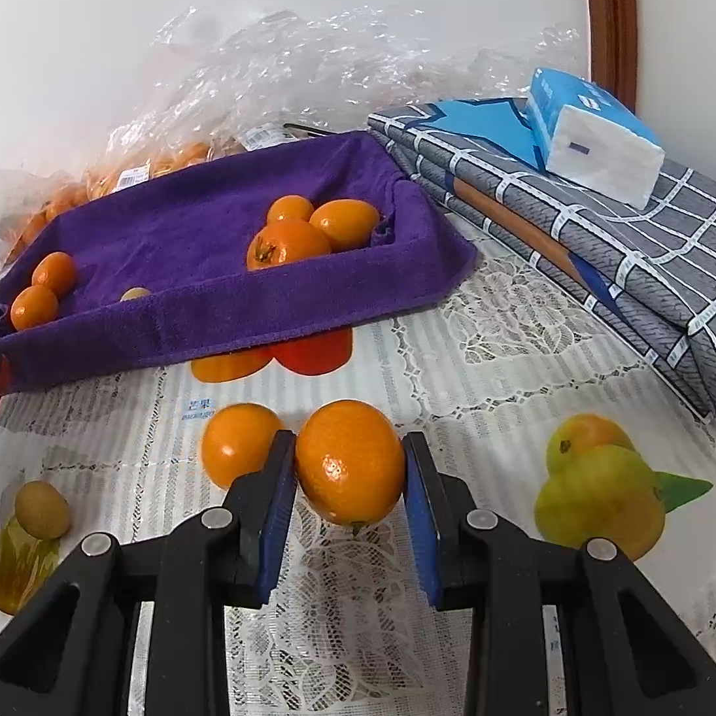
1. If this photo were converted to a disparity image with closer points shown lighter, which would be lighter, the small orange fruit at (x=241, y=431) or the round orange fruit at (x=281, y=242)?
The small orange fruit.
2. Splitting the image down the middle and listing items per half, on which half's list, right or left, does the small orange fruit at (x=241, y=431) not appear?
Right.
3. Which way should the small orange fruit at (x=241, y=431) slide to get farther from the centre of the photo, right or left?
Left.
